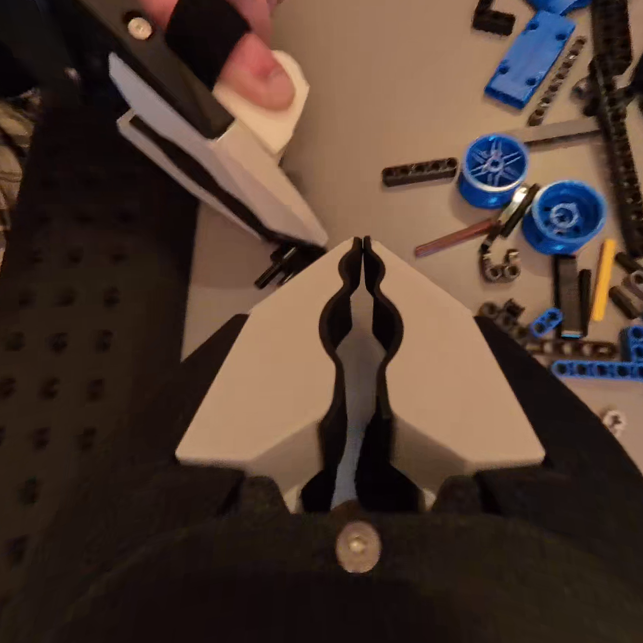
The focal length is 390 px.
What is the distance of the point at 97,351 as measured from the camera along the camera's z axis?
0.645ft

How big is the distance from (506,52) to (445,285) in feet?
0.454

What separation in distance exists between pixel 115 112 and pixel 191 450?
0.169 m

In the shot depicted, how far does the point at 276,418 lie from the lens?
2.89 inches

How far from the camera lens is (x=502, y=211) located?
0.180m

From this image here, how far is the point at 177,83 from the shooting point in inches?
4.94

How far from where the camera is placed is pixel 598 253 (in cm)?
16.7

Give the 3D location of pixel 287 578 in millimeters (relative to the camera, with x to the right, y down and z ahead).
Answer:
(-3, 30, 51)

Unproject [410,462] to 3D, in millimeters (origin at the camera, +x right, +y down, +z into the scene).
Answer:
(17, 26, 75)

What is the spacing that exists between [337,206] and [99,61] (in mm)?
112

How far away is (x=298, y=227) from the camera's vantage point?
0.556 ft

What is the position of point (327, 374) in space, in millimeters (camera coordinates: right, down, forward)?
(2, 10, 80)

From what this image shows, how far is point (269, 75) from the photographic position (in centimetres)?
14.3

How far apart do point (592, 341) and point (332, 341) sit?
13.0 cm

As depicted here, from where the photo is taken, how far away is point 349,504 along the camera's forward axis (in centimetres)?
18.0

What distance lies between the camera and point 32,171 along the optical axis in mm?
223
